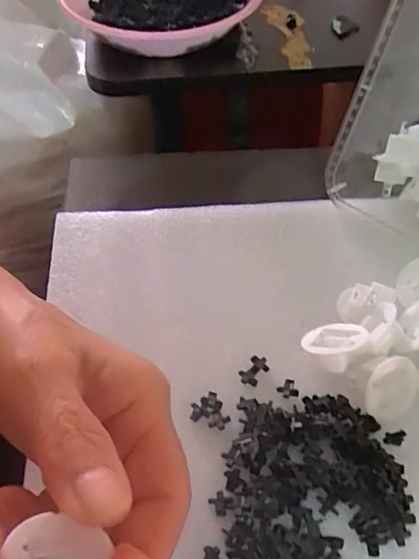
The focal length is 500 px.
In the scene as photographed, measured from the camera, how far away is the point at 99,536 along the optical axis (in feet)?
0.45

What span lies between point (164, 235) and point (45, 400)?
19.0 cm

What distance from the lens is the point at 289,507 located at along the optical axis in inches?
8.55

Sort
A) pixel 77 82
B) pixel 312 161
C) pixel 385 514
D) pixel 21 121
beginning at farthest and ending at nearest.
pixel 77 82 → pixel 21 121 → pixel 312 161 → pixel 385 514

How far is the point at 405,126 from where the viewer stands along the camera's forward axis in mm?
350

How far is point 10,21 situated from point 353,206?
1.237 feet

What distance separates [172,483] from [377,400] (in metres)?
0.12

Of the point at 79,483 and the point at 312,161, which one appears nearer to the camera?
the point at 79,483

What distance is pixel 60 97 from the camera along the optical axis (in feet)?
1.57

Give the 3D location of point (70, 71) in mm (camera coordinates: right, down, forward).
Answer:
(-144, -212, 529)

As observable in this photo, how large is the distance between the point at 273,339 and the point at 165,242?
0.10 meters

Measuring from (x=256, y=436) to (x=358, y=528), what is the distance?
59mm

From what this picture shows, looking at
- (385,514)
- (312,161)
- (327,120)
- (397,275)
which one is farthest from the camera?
(327,120)

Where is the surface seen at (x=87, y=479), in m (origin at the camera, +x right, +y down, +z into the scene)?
(-0.035, 0.057, 0.135)

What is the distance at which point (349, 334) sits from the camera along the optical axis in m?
0.26

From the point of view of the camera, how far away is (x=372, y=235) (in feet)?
1.06

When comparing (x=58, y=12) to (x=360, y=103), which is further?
(x=58, y=12)

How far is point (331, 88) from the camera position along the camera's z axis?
1.698ft

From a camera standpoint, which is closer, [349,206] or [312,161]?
[349,206]

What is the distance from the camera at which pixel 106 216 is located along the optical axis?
0.34m

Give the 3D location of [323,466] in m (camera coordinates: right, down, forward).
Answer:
(0.053, 0.087, 0.229)

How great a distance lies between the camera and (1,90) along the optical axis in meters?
0.47

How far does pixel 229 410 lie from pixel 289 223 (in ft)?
0.46
